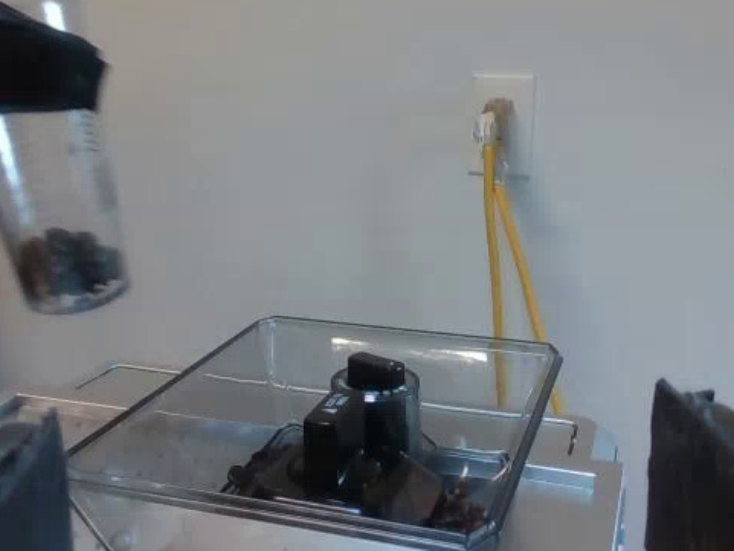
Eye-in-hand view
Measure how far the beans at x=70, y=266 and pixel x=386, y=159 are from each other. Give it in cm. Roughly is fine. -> 84 cm
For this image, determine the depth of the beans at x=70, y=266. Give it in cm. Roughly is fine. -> 33 cm
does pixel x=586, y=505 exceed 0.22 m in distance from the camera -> yes
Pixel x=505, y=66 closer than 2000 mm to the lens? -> yes
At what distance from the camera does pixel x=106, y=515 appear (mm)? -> 283 mm
